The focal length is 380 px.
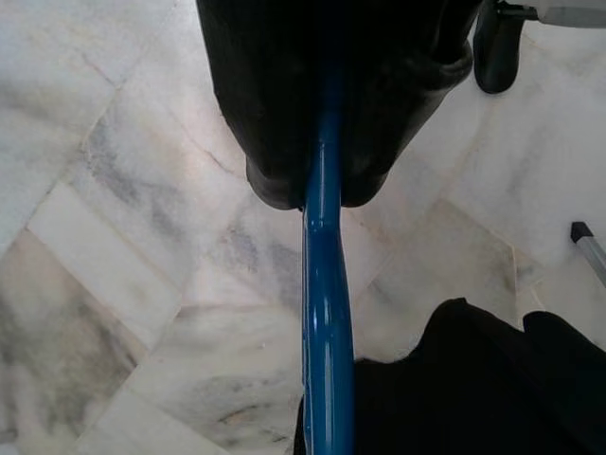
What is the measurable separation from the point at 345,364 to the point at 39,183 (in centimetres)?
74.9

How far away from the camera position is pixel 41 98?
24.62 inches

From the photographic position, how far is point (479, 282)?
2.193 feet

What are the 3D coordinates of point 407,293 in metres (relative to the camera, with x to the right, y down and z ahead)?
(0.185, 0.109, 0.671)

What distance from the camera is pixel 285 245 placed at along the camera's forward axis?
66.0 centimetres

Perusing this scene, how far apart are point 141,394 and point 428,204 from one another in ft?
2.07

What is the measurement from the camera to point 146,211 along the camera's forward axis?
2.147ft

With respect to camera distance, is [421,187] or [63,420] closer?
[421,187]

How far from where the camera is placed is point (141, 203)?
65.2 cm

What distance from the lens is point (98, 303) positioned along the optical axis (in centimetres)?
68.3

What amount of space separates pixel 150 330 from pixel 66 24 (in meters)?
0.53

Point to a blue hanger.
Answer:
[326,313]

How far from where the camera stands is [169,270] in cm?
67.1

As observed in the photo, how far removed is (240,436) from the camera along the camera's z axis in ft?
2.39

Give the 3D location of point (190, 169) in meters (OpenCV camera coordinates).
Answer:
(-0.190, -0.106, 0.641)

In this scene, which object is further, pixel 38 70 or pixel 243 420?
pixel 243 420

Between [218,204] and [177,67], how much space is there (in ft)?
0.75
